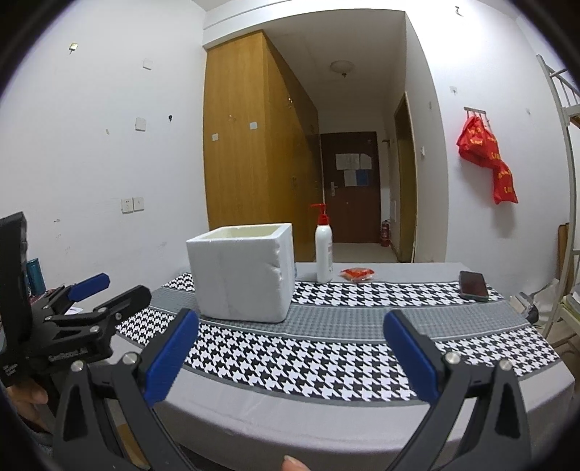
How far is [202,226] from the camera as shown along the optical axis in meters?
1.73

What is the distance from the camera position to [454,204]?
3.694 feet

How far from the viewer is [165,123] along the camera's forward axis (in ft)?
3.97

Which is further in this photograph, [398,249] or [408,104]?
[398,249]

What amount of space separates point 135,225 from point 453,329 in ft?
4.86

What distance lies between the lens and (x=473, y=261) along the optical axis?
1149 mm

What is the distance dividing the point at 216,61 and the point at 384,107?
274.2 cm

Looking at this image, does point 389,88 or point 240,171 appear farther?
point 389,88

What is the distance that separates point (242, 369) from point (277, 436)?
0.12m

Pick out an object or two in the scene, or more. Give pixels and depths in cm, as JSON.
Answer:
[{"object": "dark phone", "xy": [472, 285], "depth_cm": 39.8}]

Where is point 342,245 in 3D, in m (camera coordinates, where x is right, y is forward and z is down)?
(0.928, 3.879, -0.025)

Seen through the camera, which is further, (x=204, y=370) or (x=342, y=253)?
(x=342, y=253)

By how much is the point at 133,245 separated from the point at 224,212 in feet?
2.67

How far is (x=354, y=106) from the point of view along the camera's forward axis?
3.31 meters

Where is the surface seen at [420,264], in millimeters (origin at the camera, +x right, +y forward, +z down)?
(408, 610, 57)

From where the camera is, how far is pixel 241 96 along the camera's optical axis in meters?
1.46

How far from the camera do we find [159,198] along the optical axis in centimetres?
127.3

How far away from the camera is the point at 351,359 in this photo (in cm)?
27.8
